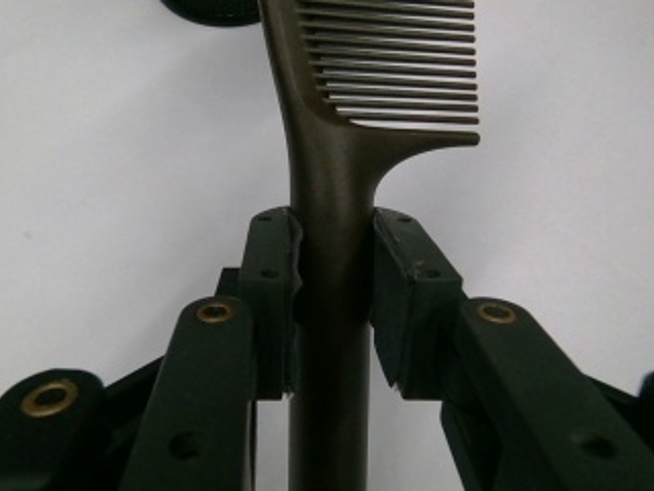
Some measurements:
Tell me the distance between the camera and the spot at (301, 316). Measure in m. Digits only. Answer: 0.096
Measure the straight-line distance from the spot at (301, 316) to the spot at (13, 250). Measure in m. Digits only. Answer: 0.135
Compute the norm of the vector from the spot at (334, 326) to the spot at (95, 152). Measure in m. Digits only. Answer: 0.147
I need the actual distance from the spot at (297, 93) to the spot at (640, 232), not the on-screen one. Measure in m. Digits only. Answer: 0.173
